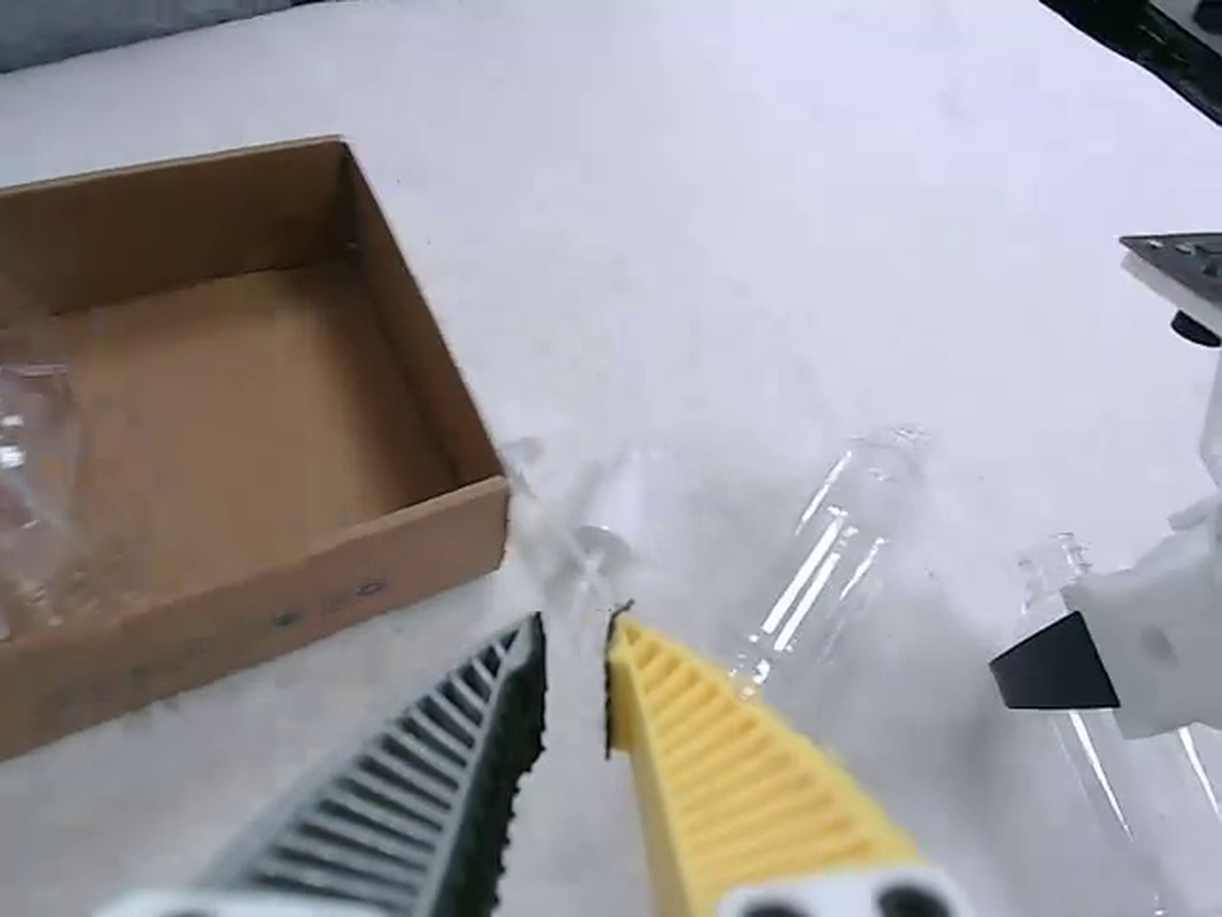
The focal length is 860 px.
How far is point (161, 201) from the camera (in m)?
0.292
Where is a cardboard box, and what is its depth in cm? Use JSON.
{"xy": [230, 381], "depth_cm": 29.9}
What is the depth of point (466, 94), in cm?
39.7
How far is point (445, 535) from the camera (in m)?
0.244
